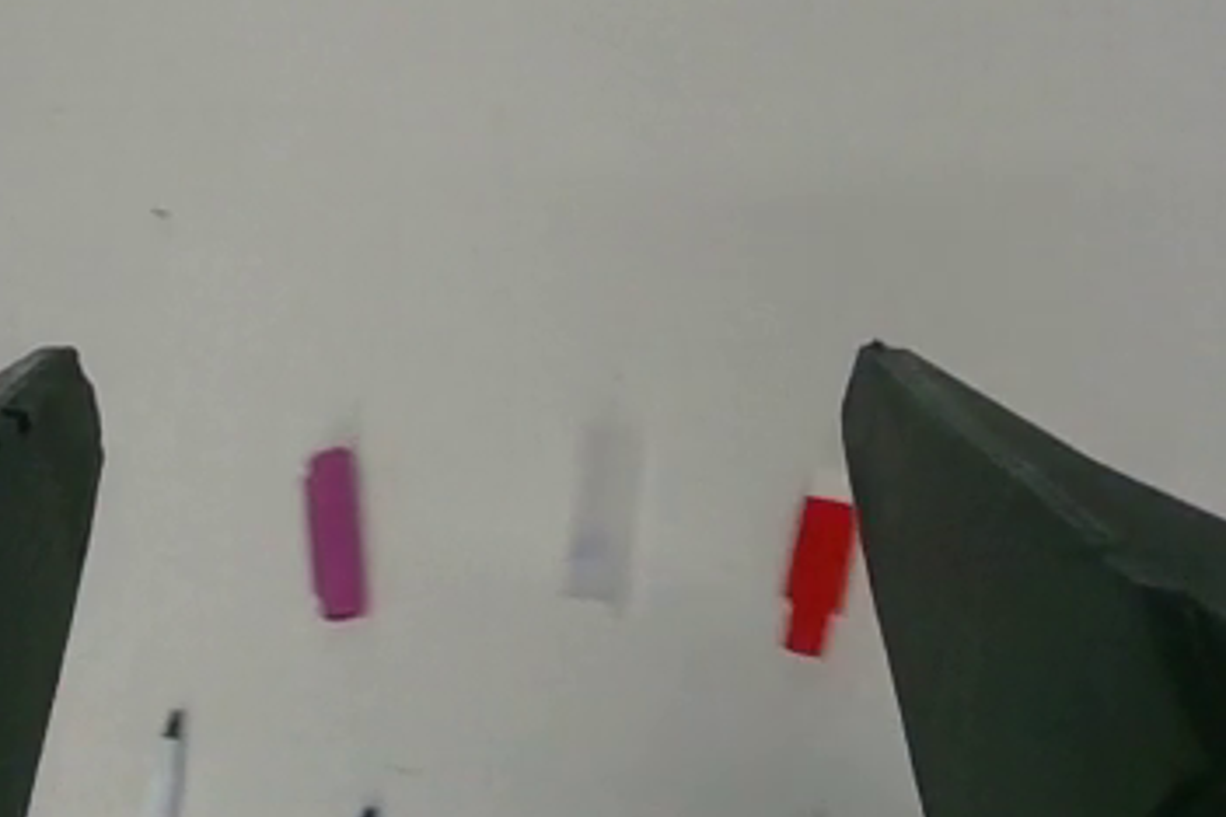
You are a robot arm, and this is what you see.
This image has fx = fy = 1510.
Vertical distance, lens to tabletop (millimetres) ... 350
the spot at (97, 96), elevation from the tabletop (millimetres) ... 0
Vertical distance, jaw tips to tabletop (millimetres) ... 216
